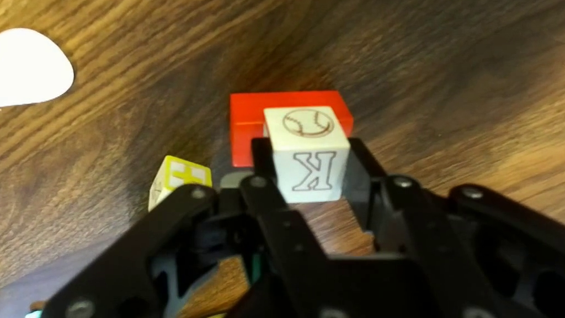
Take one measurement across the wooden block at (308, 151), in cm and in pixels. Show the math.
Real span ≈ 4.0 cm
Endpoints: (304, 107), (313, 201)
Span in pixels = √((313 − 304)² + (201 − 107)²) = 94 px
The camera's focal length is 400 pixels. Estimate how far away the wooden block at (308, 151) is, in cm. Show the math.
Distance = focal length × real span / span in pixels = 400 × 4.0 / 94 = 17.0 cm
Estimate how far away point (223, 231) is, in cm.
11.8
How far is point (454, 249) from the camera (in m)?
0.089
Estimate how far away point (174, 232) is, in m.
0.101
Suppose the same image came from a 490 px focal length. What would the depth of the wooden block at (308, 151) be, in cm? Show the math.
Distance = focal length × real span / span in pixels = 490 × 4.0 / 94 = 20.9 cm
